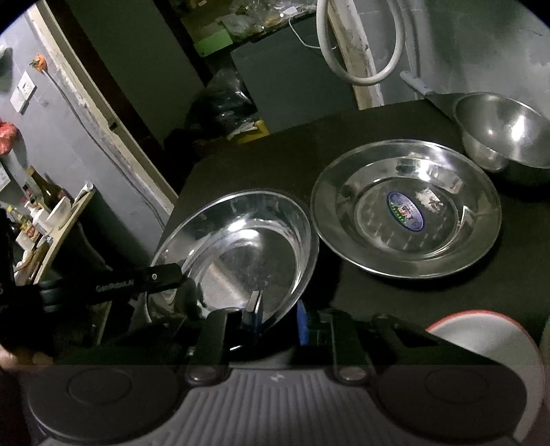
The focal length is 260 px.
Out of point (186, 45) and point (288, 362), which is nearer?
point (288, 362)

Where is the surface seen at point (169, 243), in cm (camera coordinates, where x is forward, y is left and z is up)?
(22.8, 10.4, -0.4)

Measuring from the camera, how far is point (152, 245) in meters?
1.01

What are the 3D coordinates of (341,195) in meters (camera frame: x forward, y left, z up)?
(0.221, -0.055, 0.039)

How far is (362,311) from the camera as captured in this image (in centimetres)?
16.2

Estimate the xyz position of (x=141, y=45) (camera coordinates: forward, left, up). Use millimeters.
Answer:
(1065, 853, 1209)

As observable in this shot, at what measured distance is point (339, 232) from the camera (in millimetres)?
193

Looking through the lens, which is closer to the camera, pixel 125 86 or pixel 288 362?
pixel 288 362

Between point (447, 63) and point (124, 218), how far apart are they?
1108mm

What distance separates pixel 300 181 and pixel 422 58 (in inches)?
16.36

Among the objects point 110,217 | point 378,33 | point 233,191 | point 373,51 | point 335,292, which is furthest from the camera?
point 110,217

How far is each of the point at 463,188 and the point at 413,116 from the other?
6.67 inches

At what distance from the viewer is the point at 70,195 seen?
0.78 m

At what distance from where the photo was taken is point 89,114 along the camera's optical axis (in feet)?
1.83

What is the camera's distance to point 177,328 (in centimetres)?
7.9

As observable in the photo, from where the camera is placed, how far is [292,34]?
69.0 centimetres

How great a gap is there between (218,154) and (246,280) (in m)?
0.29

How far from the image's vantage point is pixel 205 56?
4.386 feet

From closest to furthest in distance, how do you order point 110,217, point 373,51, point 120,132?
point 373,51 < point 120,132 < point 110,217

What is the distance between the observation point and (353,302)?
0.557 feet

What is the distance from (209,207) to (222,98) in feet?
4.80

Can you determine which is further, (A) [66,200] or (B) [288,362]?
(A) [66,200]

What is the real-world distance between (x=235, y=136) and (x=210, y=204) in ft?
4.60
